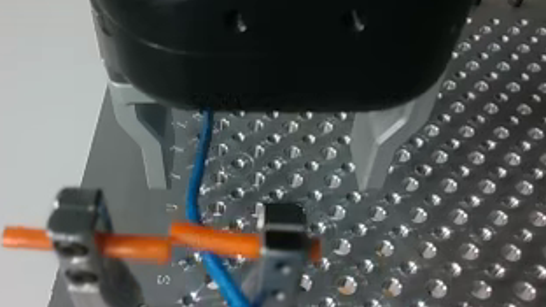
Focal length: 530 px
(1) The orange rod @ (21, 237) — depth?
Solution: Roughly 68 mm.
